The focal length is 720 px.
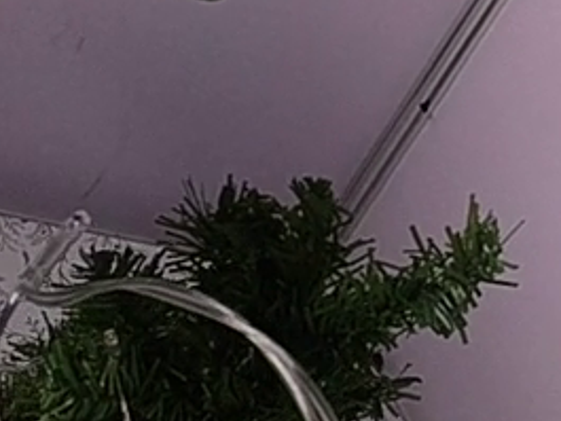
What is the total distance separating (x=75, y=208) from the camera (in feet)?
2.958

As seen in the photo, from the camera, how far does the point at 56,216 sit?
2.949ft

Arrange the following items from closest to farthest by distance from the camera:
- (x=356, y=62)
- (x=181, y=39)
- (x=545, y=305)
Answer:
1. (x=545, y=305)
2. (x=181, y=39)
3. (x=356, y=62)

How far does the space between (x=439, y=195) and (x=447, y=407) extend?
0.266m

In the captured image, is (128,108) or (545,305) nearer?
(545,305)

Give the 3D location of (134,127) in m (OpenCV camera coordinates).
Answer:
(-0.176, -0.098, 0.852)

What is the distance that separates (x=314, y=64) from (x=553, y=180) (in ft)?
1.055

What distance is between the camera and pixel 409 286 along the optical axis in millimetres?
251

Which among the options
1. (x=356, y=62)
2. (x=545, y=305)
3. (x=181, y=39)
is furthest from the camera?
(x=356, y=62)

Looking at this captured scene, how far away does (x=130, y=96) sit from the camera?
82.2 centimetres

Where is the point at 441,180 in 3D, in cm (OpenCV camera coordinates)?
(20.4, -3.8, 89.9)

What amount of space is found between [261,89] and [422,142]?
0.755ft

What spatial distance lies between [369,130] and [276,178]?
0.467 feet

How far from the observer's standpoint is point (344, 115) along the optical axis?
93.8 centimetres

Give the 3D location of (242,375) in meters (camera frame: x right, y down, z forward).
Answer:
(-0.016, 0.066, 0.287)

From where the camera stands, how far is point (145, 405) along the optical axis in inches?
10.71

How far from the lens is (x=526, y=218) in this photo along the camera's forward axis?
768 mm

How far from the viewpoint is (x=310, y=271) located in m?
0.270

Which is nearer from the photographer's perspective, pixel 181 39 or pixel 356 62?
pixel 181 39

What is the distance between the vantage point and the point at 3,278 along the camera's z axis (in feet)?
2.368

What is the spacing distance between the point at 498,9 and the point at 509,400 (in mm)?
481

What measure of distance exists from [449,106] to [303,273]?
691 millimetres
